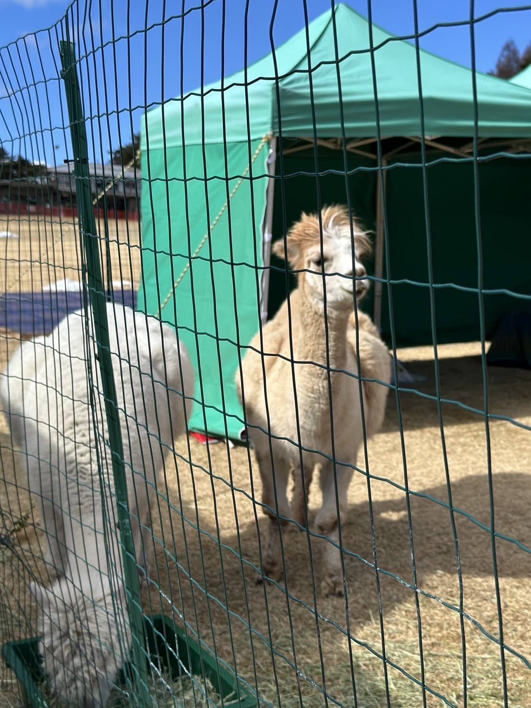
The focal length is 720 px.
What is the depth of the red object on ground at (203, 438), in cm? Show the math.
Endpoints: (189, 432), (220, 442)
Actual size ≈ 26.4 cm
Apparent size = √((220 − 189)² + (442 − 432)²) = 33 px
Depth = focal length × actual size / apparent size = 720 × 26.4 / 33 = 576.0 cm
